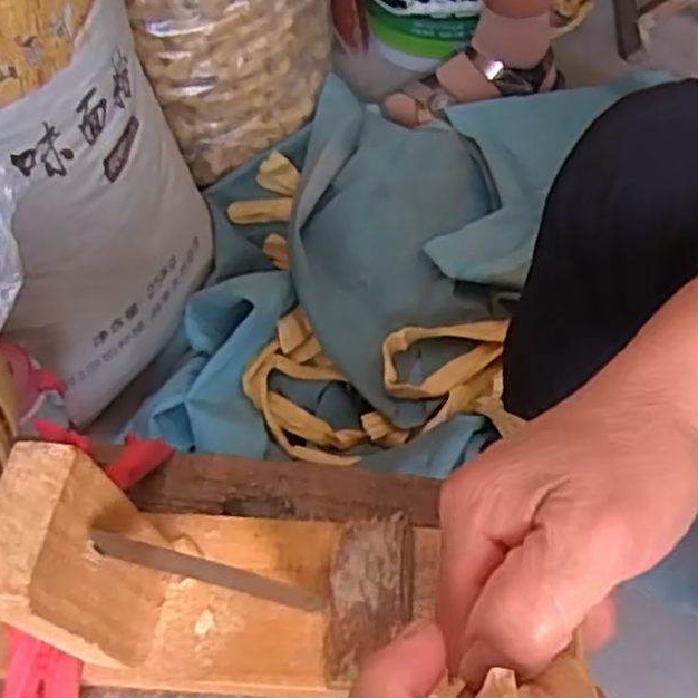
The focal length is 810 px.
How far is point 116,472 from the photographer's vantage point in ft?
1.116

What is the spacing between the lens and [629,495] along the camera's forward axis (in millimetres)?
215

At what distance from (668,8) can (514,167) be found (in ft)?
1.440

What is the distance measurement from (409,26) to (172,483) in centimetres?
77.9

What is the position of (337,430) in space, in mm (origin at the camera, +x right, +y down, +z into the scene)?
(-8, 67, 702)

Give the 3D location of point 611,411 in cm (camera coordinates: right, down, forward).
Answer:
(7.8, 1.8, 23.7)

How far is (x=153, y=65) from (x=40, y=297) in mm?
285

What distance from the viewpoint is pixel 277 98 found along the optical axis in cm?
85.2

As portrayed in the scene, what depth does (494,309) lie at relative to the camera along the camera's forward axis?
71.5 cm

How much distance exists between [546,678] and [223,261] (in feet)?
2.069

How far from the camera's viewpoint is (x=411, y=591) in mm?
302

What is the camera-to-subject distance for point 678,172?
312 mm

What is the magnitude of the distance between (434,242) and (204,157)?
280 mm

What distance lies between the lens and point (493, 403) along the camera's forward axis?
53.3 centimetres

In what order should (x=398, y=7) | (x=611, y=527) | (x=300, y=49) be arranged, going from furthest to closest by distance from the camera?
1. (x=398, y=7)
2. (x=300, y=49)
3. (x=611, y=527)

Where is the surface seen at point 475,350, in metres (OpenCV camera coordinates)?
(0.111, -0.001, 0.701)

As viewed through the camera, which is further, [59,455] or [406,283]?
[406,283]

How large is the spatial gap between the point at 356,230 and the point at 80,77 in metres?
0.310

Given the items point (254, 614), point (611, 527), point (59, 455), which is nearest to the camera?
point (611, 527)

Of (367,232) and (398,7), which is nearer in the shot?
(367,232)

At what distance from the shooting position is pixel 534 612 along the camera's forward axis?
0.671ft

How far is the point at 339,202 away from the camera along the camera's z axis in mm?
795
